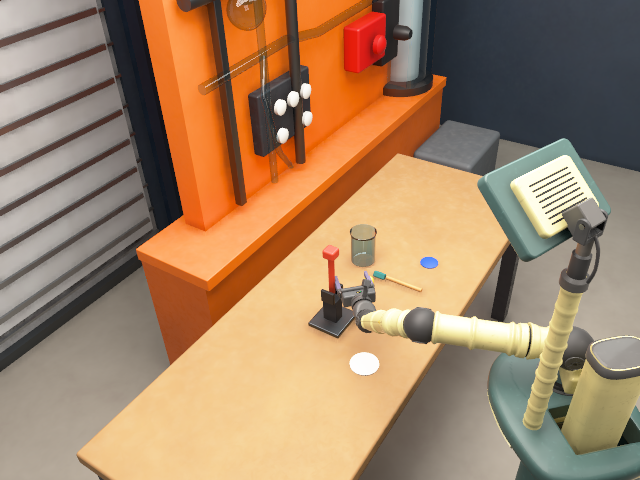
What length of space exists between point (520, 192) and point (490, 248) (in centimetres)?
140.0

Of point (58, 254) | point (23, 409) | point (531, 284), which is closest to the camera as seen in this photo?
point (23, 409)

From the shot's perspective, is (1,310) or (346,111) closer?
(1,310)

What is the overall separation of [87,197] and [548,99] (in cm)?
332.8

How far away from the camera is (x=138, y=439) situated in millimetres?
1841

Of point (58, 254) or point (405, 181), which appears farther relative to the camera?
point (58, 254)

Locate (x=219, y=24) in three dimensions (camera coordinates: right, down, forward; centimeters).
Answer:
(-37.5, -80.4, 225.6)

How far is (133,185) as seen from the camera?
3537 millimetres

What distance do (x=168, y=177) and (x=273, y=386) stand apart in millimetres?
2091

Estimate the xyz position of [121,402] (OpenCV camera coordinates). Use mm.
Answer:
(-966, 791, 2946)

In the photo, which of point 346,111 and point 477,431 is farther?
point 346,111

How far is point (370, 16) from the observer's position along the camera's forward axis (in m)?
3.233

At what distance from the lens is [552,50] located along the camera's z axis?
4328 mm

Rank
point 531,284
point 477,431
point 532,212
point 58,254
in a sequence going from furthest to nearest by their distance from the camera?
1. point 531,284
2. point 58,254
3. point 477,431
4. point 532,212

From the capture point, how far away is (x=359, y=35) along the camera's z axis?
3099 millimetres

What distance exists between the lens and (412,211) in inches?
108.29

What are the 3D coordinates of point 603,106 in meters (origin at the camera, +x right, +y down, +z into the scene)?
(2.033, -0.957, 4.339)

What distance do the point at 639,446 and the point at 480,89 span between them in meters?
3.756

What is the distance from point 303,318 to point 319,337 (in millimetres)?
114

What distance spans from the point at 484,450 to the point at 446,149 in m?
1.954

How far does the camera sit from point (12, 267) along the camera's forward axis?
3.021 metres

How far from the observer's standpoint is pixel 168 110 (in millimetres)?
2380

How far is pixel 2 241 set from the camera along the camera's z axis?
9.611 ft
